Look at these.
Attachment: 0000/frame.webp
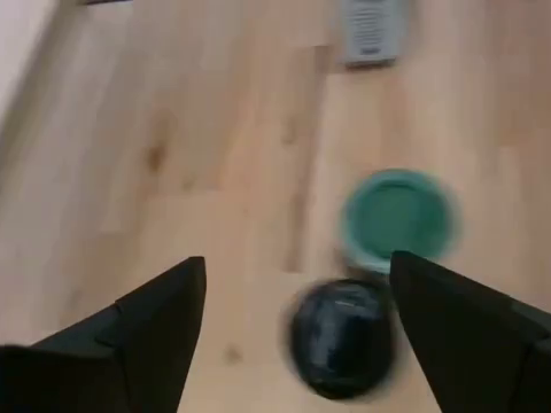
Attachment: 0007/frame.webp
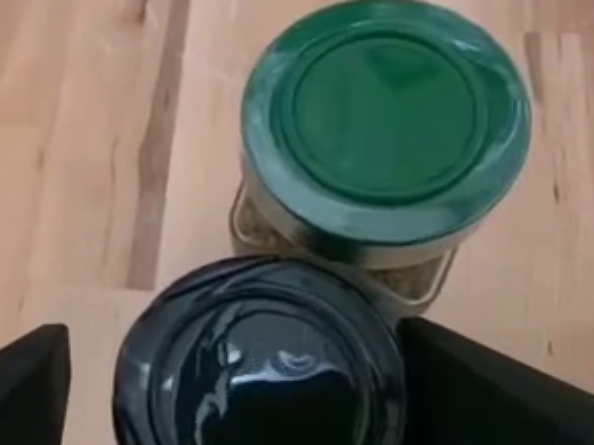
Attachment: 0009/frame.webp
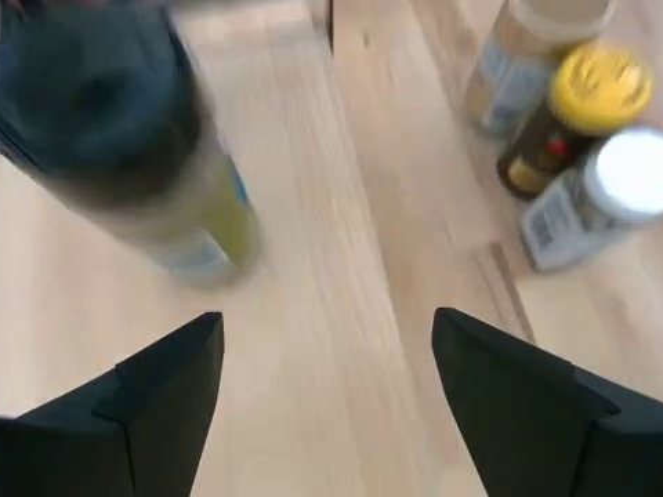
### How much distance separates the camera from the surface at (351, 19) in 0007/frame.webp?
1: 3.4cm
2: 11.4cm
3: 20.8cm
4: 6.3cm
2

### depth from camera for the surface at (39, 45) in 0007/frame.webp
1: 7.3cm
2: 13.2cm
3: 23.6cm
3

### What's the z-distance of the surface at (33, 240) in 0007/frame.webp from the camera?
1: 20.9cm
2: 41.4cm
1

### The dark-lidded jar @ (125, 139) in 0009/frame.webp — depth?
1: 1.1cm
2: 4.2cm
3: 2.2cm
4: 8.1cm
4

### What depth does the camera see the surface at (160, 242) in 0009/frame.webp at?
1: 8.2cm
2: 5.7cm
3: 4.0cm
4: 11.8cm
4

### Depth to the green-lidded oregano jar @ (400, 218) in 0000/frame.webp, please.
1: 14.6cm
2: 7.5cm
1

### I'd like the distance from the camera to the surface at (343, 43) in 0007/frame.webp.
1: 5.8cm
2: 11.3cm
2

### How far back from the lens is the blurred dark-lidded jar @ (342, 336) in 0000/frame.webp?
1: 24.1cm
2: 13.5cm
2

